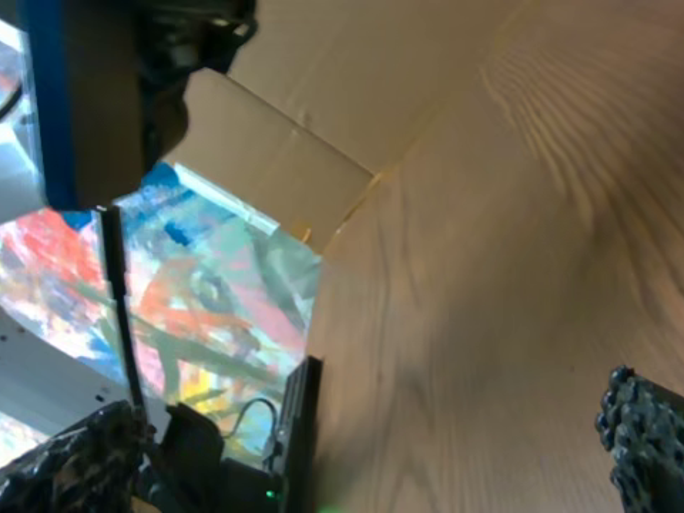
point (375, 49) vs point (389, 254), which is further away Point (375, 49).
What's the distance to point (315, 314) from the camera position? 30.7 in.
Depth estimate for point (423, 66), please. 29.7 in.
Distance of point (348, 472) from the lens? 17.3 in.
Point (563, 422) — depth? 10.5 in.
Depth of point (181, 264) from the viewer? 41.2 in.
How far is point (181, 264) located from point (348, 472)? 28.9 in.
